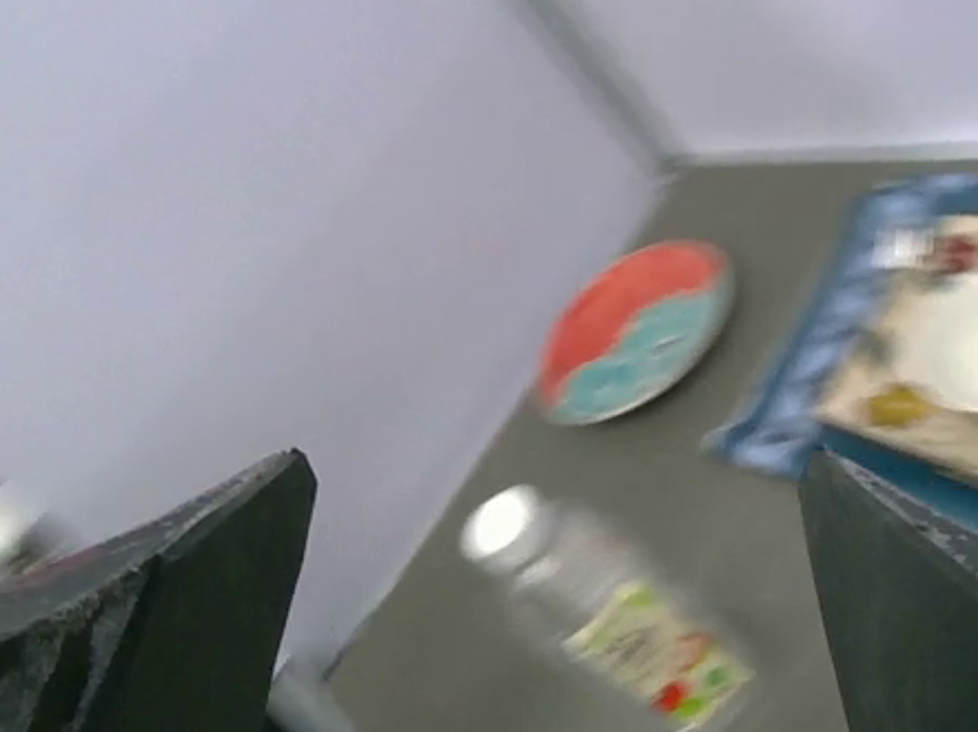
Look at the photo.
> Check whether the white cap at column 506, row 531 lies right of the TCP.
no
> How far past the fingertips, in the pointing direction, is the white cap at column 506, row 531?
about 14.3 centimetres
